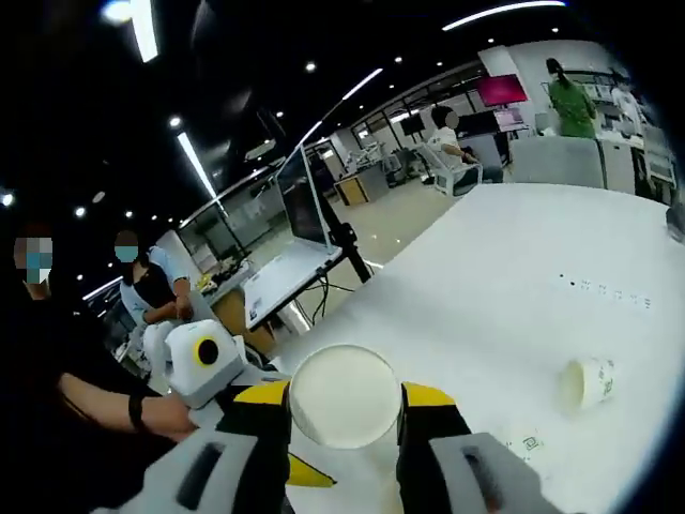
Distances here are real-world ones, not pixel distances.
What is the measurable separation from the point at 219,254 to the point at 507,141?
684.0cm

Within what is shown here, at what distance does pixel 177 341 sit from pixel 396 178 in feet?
17.198

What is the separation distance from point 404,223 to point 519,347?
2.824 meters

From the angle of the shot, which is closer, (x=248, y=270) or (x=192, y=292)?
(x=192, y=292)

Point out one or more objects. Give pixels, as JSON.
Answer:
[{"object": "stand", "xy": [300, 251]}]

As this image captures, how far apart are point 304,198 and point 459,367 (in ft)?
1.505

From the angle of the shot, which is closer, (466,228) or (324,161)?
(466,228)

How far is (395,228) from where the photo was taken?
2.870m

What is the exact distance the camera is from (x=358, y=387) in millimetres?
90

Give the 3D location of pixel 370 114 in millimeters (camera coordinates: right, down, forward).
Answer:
(683, -4040, 4578)

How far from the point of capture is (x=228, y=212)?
4.803m

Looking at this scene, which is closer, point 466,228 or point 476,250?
point 476,250

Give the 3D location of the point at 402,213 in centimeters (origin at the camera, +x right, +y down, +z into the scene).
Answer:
(89.4, -92.5, 323.0)

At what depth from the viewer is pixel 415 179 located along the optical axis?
4685 mm

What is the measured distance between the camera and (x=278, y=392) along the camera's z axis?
0.294 feet

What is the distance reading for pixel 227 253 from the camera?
5.098 meters

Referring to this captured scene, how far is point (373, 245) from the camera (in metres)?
2.751

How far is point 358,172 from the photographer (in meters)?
4.445
